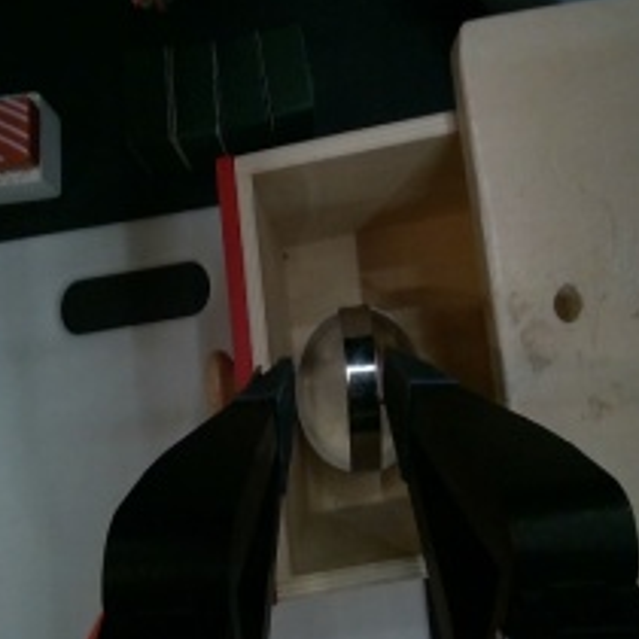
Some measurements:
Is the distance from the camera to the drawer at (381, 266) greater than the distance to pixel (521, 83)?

yes

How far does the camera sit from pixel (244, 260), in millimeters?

approx. 161 mm

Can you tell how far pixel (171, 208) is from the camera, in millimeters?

approx. 243 mm

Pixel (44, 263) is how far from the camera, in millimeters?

approx. 239 mm

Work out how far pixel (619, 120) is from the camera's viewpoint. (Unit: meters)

approx. 0.151 m

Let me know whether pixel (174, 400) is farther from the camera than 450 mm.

no

